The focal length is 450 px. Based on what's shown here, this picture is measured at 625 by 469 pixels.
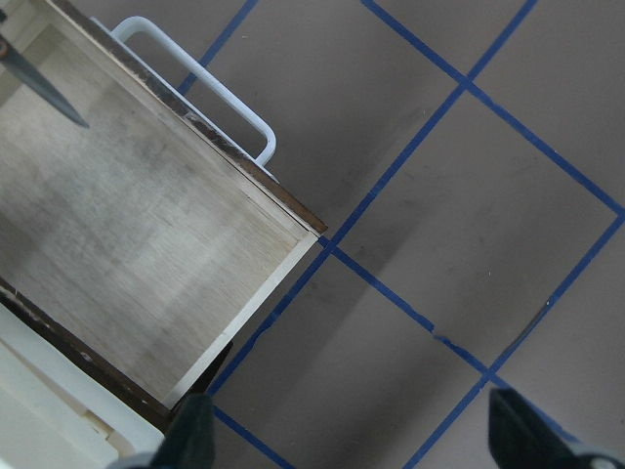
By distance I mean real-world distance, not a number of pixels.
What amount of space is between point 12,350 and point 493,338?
18.44 inches

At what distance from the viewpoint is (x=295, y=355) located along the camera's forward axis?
0.528m

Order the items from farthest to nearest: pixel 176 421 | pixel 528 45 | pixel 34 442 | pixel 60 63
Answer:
pixel 528 45, pixel 60 63, pixel 34 442, pixel 176 421

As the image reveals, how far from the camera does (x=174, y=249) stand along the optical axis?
0.409 meters

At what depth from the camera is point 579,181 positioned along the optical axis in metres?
0.511

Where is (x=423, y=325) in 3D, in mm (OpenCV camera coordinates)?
(122, 109, 523)

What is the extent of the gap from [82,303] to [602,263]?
55.1cm

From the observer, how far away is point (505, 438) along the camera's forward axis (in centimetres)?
13.2

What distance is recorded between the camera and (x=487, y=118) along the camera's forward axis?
1.669ft

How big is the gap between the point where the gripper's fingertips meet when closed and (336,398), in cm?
39.5

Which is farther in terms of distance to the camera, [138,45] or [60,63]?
[138,45]

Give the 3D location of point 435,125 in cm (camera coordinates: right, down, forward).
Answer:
(13.2, -12.0, 51.0)

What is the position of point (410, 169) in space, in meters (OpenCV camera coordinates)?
(0.105, -0.071, 0.513)

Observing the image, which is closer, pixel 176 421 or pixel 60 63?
pixel 176 421

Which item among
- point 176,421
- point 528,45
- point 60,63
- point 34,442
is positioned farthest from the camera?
point 528,45

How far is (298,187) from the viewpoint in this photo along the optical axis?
0.517m

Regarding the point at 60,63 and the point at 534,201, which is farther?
the point at 534,201

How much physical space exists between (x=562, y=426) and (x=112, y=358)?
0.501 m

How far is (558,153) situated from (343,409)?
38.4 centimetres

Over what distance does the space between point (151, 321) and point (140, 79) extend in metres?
0.210

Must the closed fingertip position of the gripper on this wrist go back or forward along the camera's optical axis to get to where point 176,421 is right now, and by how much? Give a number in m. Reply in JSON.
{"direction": "back", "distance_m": 0.034}

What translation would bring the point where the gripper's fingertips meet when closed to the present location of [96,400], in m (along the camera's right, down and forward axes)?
(-0.168, 0.059, 0.158)

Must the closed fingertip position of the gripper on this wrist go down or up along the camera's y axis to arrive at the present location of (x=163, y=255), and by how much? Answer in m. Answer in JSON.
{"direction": "up", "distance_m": 0.038}

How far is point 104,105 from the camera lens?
40.5 cm

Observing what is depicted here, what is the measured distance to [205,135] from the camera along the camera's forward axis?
0.348 metres

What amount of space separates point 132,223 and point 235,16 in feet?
0.872

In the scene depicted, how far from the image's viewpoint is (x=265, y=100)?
512 millimetres
